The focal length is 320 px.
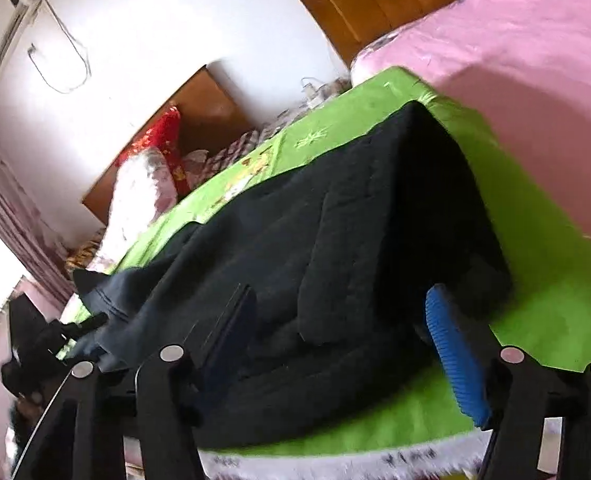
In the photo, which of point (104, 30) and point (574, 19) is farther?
point (104, 30)

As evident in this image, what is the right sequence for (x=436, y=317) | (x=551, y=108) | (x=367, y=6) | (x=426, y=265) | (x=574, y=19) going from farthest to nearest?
(x=367, y=6) > (x=574, y=19) > (x=551, y=108) > (x=426, y=265) > (x=436, y=317)

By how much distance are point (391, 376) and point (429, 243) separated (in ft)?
0.262

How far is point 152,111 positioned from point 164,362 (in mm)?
1994

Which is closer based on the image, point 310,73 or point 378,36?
point 378,36

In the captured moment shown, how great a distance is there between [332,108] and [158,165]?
4.016 feet

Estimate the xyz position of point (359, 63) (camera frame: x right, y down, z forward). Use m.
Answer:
(0.218, -0.638, 1.042)

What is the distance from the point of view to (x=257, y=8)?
1.310 m

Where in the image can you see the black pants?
[339, 230]

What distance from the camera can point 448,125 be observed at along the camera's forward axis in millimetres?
253

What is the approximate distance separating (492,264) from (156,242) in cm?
60.3

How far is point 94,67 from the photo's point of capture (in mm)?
1524

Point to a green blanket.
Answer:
[565, 283]

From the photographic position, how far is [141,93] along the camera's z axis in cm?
163.9

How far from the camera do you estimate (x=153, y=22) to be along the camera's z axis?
4.477 feet

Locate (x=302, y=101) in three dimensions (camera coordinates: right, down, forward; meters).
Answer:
(0.023, -0.713, 1.583)

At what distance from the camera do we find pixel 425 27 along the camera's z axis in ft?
3.002

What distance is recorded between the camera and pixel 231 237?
33.8 centimetres

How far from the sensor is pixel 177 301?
1.085ft
